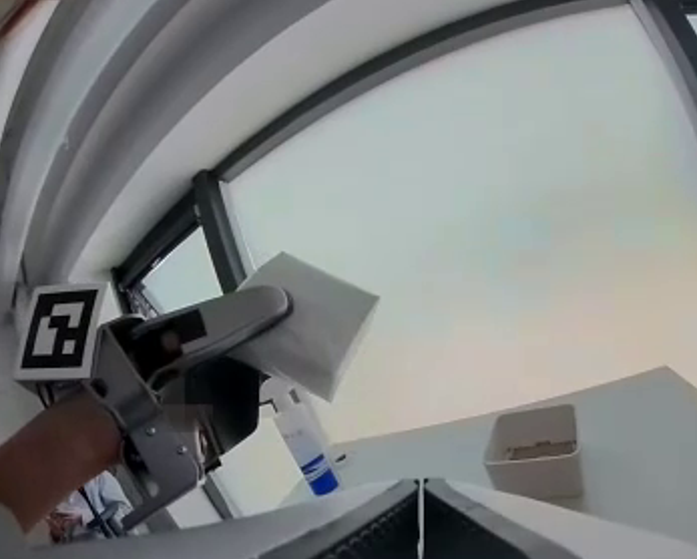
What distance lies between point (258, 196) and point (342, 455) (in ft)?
3.16

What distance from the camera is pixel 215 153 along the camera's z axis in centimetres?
111.7

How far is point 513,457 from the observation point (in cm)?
35.2

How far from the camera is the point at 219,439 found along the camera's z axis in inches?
9.02

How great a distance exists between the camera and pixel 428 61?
2.847ft

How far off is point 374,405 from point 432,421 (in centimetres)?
21.9

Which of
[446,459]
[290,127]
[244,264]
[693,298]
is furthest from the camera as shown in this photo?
[244,264]

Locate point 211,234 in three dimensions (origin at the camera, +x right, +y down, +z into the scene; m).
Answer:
(-0.516, -0.177, 1.172)

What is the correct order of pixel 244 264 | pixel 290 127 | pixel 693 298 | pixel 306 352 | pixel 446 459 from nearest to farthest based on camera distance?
1. pixel 306 352
2. pixel 446 459
3. pixel 693 298
4. pixel 290 127
5. pixel 244 264

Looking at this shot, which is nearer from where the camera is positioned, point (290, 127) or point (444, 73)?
point (444, 73)

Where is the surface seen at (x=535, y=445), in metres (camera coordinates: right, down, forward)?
(0.267, 0.239, 0.343)

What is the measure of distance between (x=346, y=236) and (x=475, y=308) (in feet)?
1.56

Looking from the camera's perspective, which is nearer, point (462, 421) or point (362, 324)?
point (362, 324)

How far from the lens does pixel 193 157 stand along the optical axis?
3.544 ft

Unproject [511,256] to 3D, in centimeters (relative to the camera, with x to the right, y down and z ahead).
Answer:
(45.5, -8.0, 78.9)

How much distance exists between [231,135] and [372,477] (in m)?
1.12

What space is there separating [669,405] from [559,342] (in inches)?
19.17

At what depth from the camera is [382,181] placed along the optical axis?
95.8cm

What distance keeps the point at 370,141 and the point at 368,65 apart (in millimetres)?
242

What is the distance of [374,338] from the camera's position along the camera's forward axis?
1.00 meters

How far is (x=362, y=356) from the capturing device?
3.383 feet

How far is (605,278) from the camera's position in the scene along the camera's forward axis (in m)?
0.66
